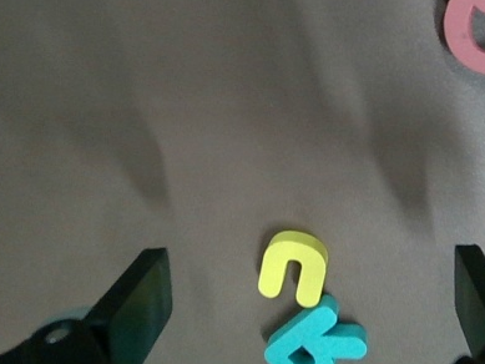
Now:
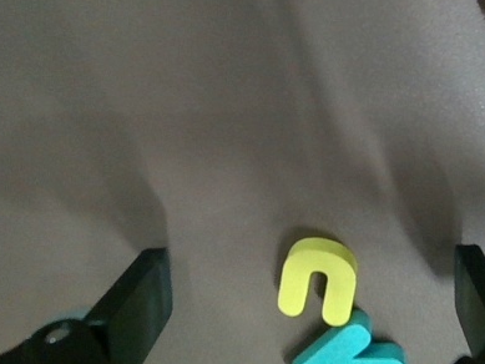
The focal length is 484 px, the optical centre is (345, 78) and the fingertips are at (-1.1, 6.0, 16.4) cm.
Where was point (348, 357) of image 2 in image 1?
[317, 334]
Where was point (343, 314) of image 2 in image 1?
[314, 297]
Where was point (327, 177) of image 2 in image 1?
[307, 178]
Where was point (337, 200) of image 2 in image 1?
[313, 199]
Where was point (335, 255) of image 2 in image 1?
[309, 247]
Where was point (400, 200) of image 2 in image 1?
[368, 201]
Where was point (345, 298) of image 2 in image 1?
[316, 284]
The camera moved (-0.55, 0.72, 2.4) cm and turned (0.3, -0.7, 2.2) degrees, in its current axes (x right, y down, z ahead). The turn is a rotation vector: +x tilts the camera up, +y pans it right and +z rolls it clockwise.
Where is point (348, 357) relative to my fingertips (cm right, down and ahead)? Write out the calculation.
Match in image 1: (317, 334)
Lens distortion: small
With the camera's turn undone = (317, 334) rotated by (-0.3, 0.7, -2.2) degrees = (333, 338)
Shift in y = 338 − 357 = -19 px
Pixels from centre = 338 − 78 = 260 px
Depth = (focal length × move down − pixels from centre × move ahead) / shift = (484 × 0.72 − 260 × 2.4) / (-19) = (348.48 − 624) / (-19) = -275.52 / (-19) = 14.5 cm
Right of the camera = (x − centre x) × depth / focal length = (348 − 345) × 14.5 / 484 = 0.1 cm
Down from the camera = (y − centre y) × depth / focal length = (357 − 78) × 14.5 / 484 = 8.4 cm
Offset = (right, down, depth) − fingertips = (0.1, 8.4, 14.5) − (-1.1, 6.0, 16.4) = (1.2, 2.4, -1.9) cm
Would closing now pinch that exact spot? no
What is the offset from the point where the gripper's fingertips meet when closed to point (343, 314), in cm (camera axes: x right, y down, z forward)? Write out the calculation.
Match in image 1: (314, 297)
Lens distortion: small
With the camera's turn undone = (314, 297) rotated by (-0.3, 0.7, -2.2) degrees = (328, 301)
Shift in x = 328 − 343 = -15 px
Pixels from centre = 328 − 345 = -17 px
Depth = (focal length × move right − pixels from centre × move ahead) / shift = (484 × (-0.55) − (-17) × 2.4) / (-15) = (-266.2 − (-40.8)) / (-15) = -225.4 / (-15) = 15.0 cm
Right of the camera = (x − centre x) × depth / focal length = (343 − 345) × 15.0 / 484 = -0.1 cm
Down from the camera = (y − centre y) × depth / focal length = (314 − 78) × 15.0 / 484 = 7.3 cm
Offset = (right, down, depth) − fingertips = (-0.1, 7.3, 15.0) − (-1.1, 6.0, 16.4) = (1.0, 1.3, -1.4) cm
Would closing now pinch that exact spot? maybe
